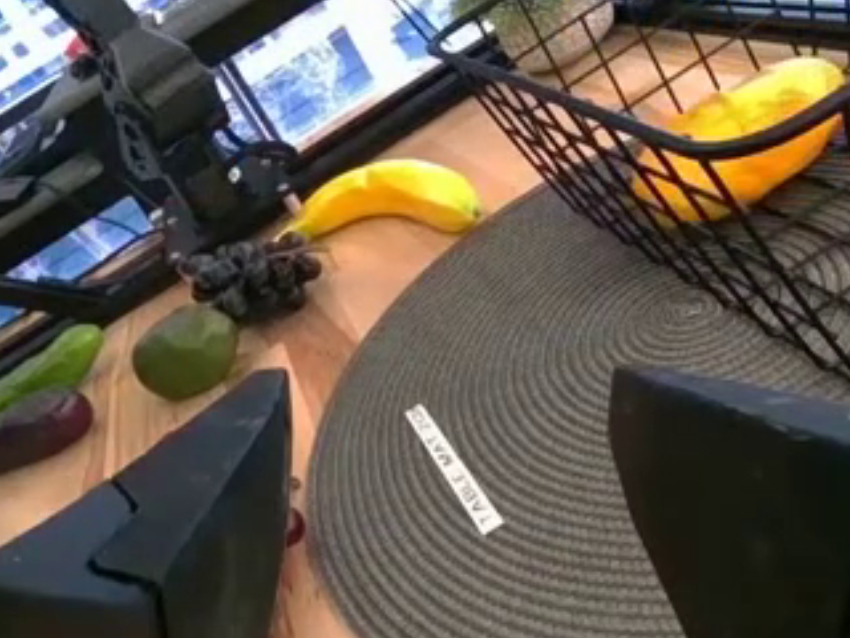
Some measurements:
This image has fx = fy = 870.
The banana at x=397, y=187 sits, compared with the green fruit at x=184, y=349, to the right in the photo.
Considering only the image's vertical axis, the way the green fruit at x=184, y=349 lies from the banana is down.
